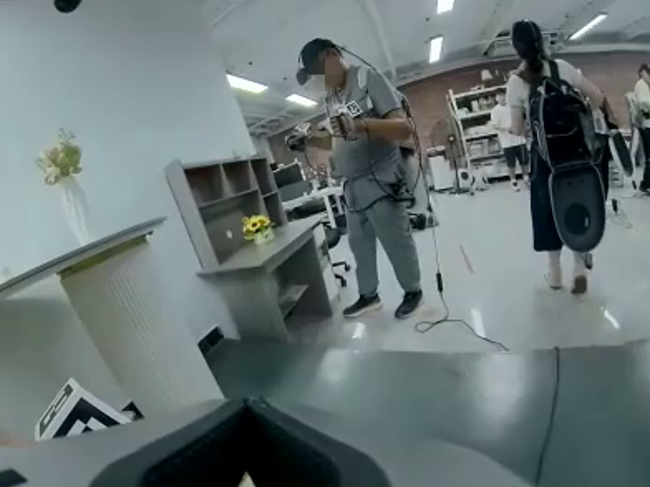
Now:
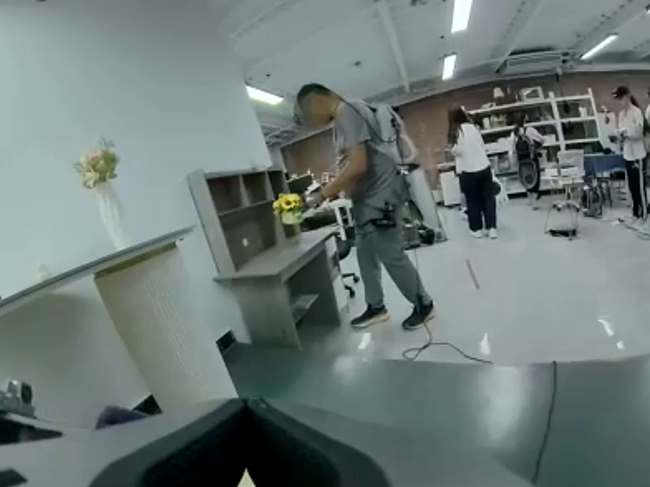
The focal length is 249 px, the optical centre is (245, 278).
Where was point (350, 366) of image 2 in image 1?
[342, 359]
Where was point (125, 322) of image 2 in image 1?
[94, 323]
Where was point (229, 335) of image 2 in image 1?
[216, 331]
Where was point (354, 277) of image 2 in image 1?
[345, 266]
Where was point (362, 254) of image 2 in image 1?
[357, 240]
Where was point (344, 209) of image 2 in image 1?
[333, 197]
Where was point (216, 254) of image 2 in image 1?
[198, 247]
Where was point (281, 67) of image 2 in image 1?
[262, 54]
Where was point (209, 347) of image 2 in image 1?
[187, 344]
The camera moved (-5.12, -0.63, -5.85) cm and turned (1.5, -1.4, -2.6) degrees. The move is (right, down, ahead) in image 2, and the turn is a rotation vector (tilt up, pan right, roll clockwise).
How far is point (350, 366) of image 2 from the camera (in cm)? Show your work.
In image 1: (342, 359)
Lens distortion: too large to triangulate
Estimated depth ~ 100.5 cm
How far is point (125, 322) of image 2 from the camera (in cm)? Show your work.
In image 1: (94, 323)
Lens distortion: too large to triangulate
Estimated depth ~ 68.1 cm
